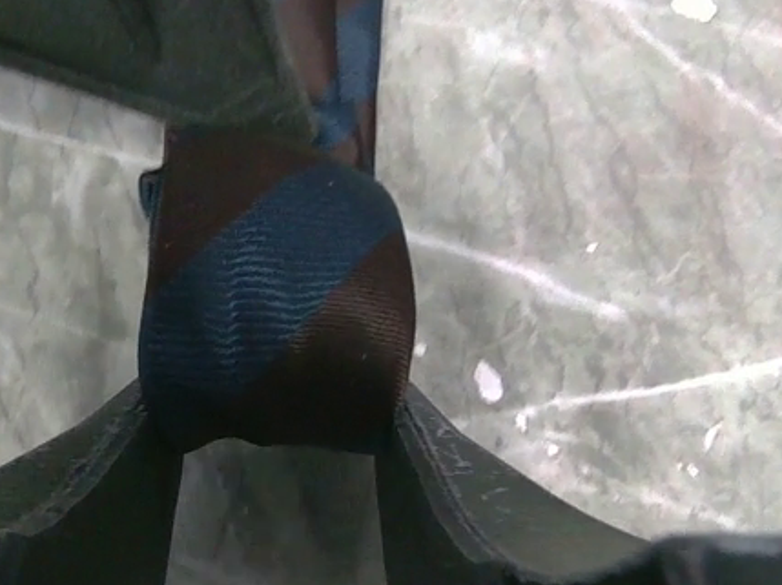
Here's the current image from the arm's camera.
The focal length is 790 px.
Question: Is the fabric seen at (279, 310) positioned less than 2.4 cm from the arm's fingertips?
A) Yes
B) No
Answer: B) No

